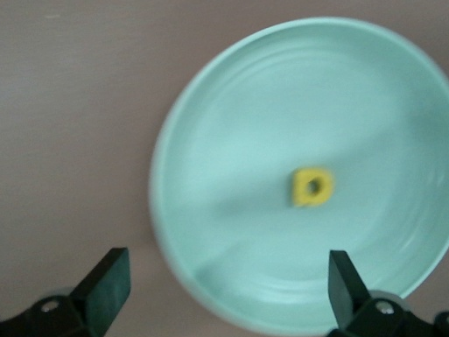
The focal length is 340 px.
- How far laterally do the gripper fingers have to travel to be aligned with the pale mint-green plate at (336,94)? No need to be exact. Reply in plain English.
- I'd say 6 cm right.
- What depth would a depth sensor at the camera report for the pale mint-green plate? No need to be exact. Reply in plain English.
- 22 cm from the camera.
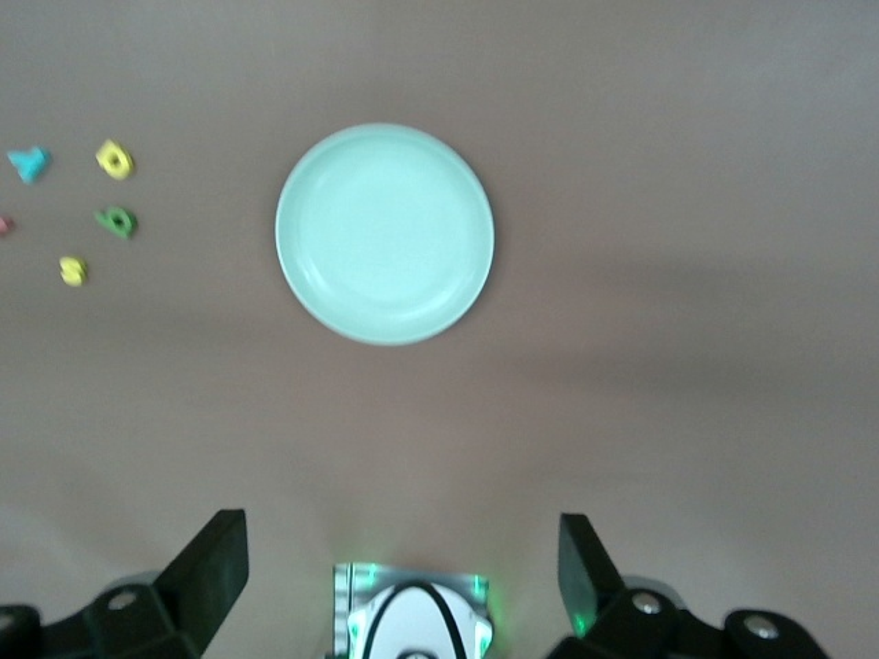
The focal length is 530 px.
- How far laterally do the gripper fingers have to travel to be aligned with the pale mint-green plate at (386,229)? No need to be exact. Reply in plain English.
- I'd say 4 cm left.
- What depth would a depth sensor at the camera report for the pale mint-green plate? No need to be exact. Reply in plain English.
- 50 cm from the camera.
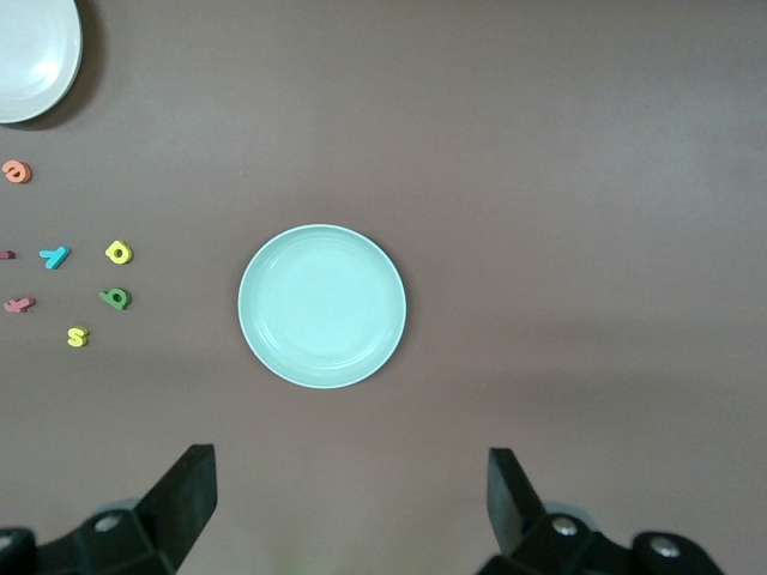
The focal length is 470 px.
- How far laterally do the gripper fingers have to travel to be aligned with the pale mint-green plate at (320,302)? No need to be exact. Reply in plain English.
- I'd say 7 cm left.
- What depth would a depth sensor at the camera report for the pale mint-green plate? No need to be exact. Reply in plain English.
- 57 cm from the camera.
